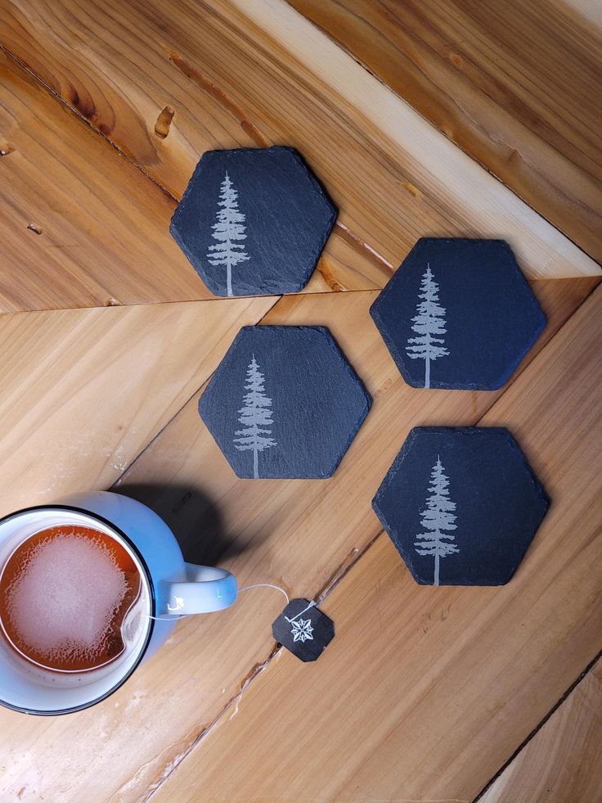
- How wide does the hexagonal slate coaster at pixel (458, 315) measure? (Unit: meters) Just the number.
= 0.103
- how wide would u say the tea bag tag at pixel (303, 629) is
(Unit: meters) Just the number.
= 0.032
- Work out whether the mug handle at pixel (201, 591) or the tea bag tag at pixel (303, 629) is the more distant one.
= tea bag tag
